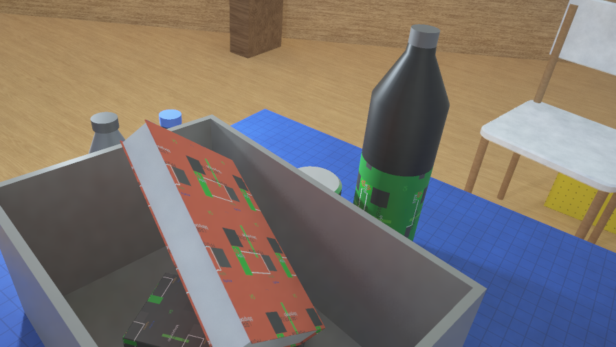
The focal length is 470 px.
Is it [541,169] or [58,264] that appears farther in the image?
[541,169]

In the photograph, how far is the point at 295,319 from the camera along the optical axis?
40.1cm

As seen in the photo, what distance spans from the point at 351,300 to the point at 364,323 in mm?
27

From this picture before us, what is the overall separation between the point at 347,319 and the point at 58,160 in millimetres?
1870

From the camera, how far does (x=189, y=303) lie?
0.479 metres

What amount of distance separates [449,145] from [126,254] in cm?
206.4

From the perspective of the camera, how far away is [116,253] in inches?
22.52

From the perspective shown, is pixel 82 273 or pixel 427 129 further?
pixel 82 273

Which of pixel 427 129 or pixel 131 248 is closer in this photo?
pixel 427 129

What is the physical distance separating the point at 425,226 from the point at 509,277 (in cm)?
13.4

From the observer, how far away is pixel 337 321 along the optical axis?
0.536 m

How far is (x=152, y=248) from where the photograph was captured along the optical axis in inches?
24.03

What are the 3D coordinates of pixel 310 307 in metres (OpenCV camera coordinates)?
(0.002, 0.128, 0.447)

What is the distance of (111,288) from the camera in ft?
1.837

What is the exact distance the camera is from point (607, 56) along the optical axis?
1566 millimetres

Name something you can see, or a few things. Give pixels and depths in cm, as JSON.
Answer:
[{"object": "bottle", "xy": [403, 135], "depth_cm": 50.7}, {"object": "book", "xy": [220, 244], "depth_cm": 37.2}]

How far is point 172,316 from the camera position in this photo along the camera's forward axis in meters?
0.464

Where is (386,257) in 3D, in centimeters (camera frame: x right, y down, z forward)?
(7.4, 7.9, 44.0)
